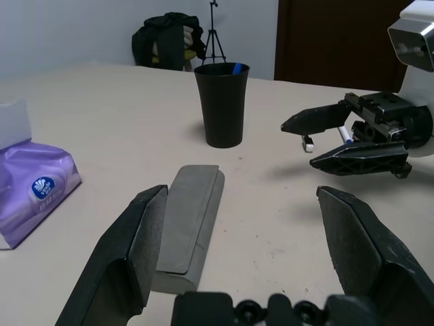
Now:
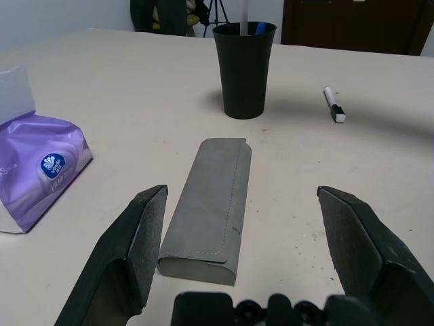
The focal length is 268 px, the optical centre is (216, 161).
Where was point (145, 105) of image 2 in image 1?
[135, 134]
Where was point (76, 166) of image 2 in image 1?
[65, 188]
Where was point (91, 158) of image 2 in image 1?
[80, 182]
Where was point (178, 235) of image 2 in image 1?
hidden
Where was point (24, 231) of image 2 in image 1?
[10, 248]
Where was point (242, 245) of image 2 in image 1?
[207, 261]
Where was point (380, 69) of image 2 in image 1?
hidden
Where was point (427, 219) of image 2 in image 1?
hidden
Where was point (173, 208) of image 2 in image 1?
hidden
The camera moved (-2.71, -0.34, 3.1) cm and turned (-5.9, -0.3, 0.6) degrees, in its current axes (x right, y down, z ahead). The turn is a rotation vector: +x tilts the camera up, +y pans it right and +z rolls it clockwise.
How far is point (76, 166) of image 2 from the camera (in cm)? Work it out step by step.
In image 1: (65, 188)
Lens distortion: small
With the camera's turn undone = (65, 188) rotated by (5.9, 0.3, -0.6) degrees = (68, 162)
Disparity in x = 68 - 76 = -8 px, too small to triangulate
Estimated depth ≈ 29.0 cm
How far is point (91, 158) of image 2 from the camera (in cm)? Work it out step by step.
In image 1: (80, 182)
Lens distortion: small
With the camera's turn undone = (80, 182) rotated by (5.9, 0.3, -0.6) degrees = (82, 156)
Disparity in x = 82 - 91 = -9 px, too small to triangulate
Estimated depth ≈ 32.9 cm
